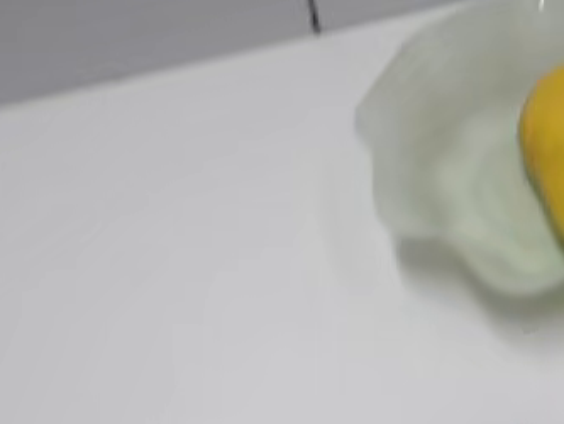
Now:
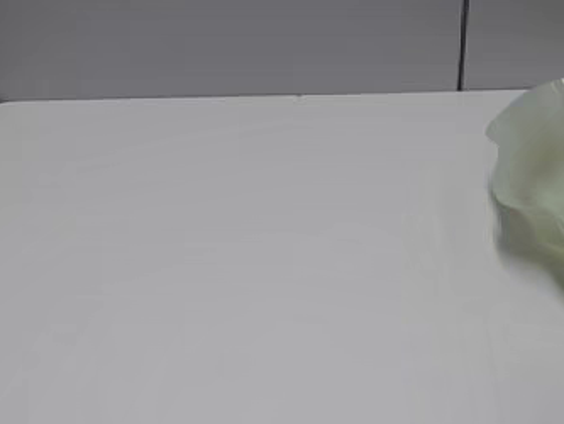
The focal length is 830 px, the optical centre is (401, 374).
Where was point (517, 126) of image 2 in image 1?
[396, 98]
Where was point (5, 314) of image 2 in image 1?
out of view
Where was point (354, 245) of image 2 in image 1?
[227, 299]
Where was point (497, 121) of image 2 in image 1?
[365, 106]
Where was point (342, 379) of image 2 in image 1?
out of view
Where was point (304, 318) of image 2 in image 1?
out of view
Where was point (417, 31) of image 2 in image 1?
out of view
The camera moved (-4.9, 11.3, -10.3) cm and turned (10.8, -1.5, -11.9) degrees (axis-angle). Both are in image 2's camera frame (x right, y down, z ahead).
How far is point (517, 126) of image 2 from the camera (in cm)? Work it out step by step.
In image 1: (396, 98)
Lens distortion: small
With the camera's turn undone = (396, 98) rotated by (-10.8, 1.5, 11.9) degrees = (456, 269)
Parallax in y = 269 - 126 = 143 px
Pixels from centre = 269 - 374 = -105 px
Depth = (focal length × move down - pixels from centre × move ahead) / parallax = (830 × 11.3 - (-105) × (-10.3)) / 143 = (9379 - 1081.5) / 143 = 8297.5 / 143 = 58.0 cm
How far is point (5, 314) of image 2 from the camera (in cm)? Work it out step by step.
In image 1: out of view, so can't triangulate
Depth ≈ 50.1 cm
